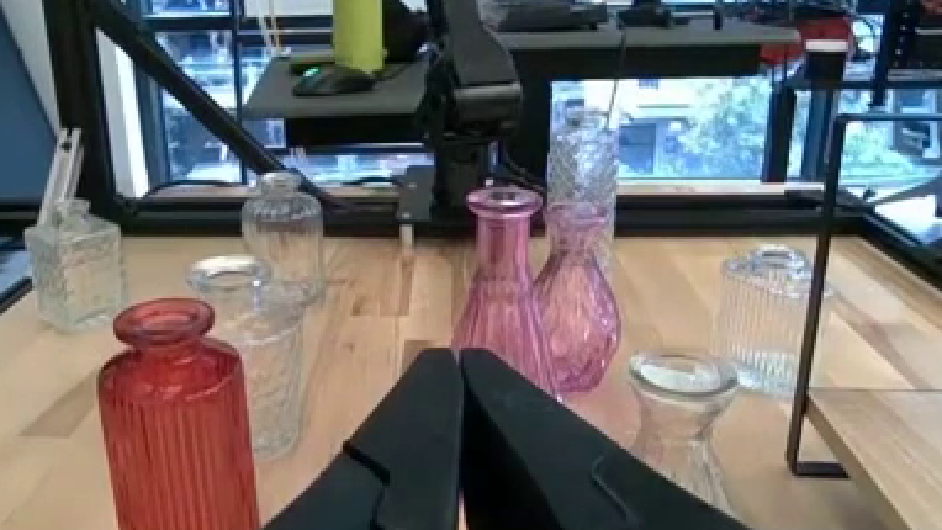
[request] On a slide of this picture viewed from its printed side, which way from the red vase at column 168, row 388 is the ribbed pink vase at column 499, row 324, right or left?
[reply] Right.
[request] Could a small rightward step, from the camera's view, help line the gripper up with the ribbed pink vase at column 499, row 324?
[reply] Yes.
